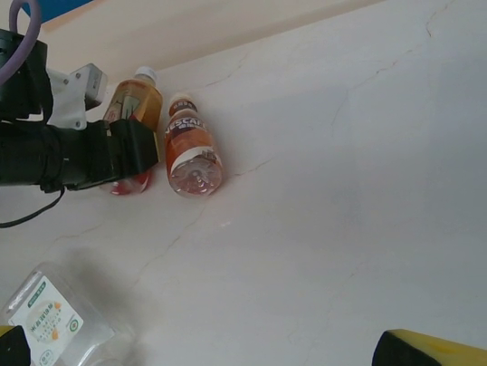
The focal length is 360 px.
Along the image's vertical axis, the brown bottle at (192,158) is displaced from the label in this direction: up.
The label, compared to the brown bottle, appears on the left side in the image.
